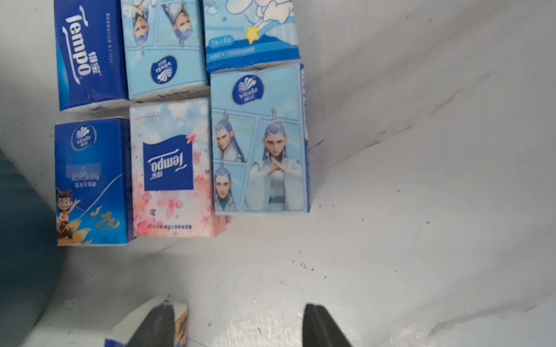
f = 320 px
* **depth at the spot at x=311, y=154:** 19.0 centimetres
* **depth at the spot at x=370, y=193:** 18.5 centimetres
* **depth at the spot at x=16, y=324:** 19.3 centimetres
